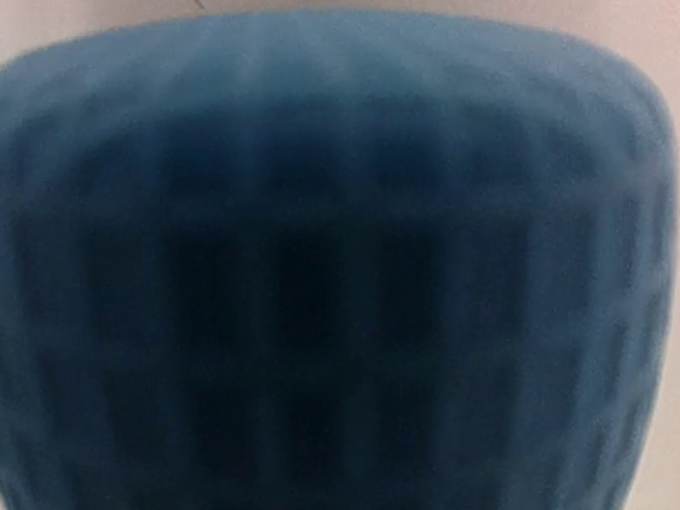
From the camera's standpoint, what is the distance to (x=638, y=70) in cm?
12.3

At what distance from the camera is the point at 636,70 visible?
0.123 m

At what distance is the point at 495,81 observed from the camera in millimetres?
77

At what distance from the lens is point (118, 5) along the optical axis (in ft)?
0.397

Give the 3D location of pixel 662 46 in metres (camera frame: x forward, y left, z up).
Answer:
(0.122, -0.077, 0.052)

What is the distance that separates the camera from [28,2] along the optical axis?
12.0 cm

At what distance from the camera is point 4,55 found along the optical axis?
123 mm

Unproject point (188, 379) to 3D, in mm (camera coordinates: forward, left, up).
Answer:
(49, 13, -11)

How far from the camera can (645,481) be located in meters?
0.147

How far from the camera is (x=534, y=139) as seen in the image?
0.073 meters

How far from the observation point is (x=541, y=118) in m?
0.076
